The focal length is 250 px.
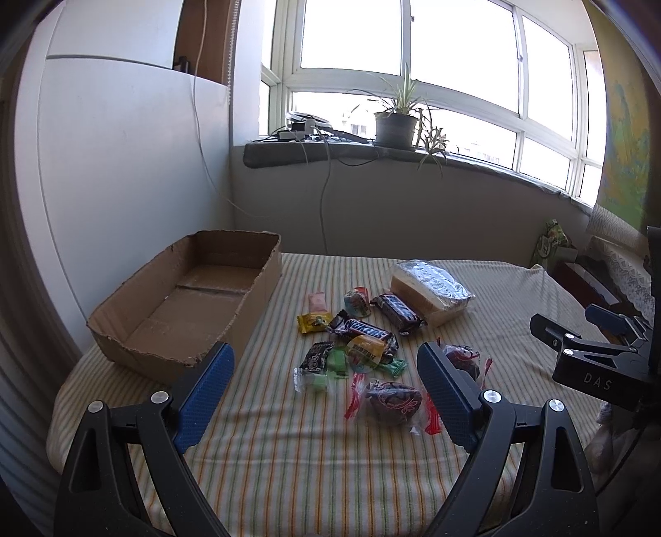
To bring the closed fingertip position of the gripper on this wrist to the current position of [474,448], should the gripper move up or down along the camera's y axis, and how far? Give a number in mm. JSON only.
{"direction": "down", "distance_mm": 16}

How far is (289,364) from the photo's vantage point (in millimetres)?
245

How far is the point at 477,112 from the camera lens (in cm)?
115.3

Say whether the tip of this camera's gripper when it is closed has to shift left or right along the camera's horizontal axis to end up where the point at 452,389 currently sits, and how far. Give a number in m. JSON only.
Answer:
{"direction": "right", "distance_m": 0.045}

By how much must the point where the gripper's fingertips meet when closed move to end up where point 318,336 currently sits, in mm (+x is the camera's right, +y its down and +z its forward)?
(-7, 38, 156)

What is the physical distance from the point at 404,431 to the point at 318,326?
0.153 metres

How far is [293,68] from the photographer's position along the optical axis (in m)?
1.092

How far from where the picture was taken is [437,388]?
0.084m

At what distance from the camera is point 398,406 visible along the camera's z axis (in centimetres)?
17.6

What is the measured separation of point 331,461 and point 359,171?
2.308ft

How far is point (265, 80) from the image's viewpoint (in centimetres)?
98.0

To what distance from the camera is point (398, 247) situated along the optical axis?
0.804 meters

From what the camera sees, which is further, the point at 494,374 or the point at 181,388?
the point at 494,374

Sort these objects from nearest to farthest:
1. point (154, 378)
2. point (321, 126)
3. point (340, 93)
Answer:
1. point (154, 378)
2. point (321, 126)
3. point (340, 93)

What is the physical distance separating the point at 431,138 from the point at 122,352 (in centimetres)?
72.6

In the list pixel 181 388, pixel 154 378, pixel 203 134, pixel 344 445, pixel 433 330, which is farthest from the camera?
pixel 203 134

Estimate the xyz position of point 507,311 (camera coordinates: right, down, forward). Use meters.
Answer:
(0.287, 0.059, 0.322)

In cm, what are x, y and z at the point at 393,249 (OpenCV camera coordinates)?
(22.3, -8.0, 80.8)

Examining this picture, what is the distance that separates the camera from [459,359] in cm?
21.6

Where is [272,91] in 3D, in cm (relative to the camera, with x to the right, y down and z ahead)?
(-29.9, -102.4, 113.4)

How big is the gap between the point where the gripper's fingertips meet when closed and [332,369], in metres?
0.126

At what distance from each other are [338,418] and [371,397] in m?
0.035

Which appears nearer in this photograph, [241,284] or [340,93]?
[241,284]

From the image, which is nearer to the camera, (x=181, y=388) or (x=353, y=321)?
(x=181, y=388)

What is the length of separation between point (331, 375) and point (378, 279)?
201 millimetres

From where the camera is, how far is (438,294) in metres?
0.296

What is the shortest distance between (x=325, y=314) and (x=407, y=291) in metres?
0.115
